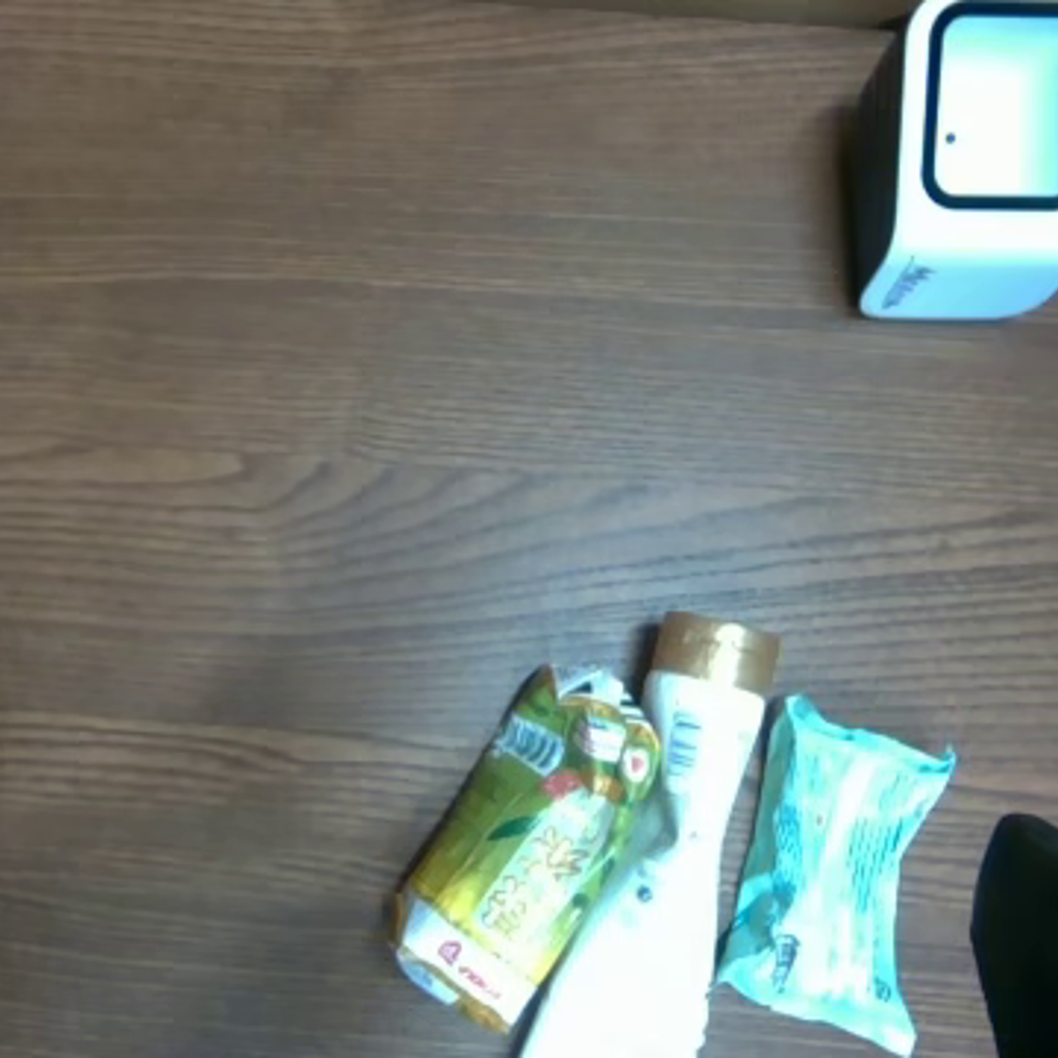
the packet at 504,883 overall length: 136 mm.
object width the packet at 504,883: 66 mm.
sensor-to-white barcode scanner at 980,127 distance: 402 mm.
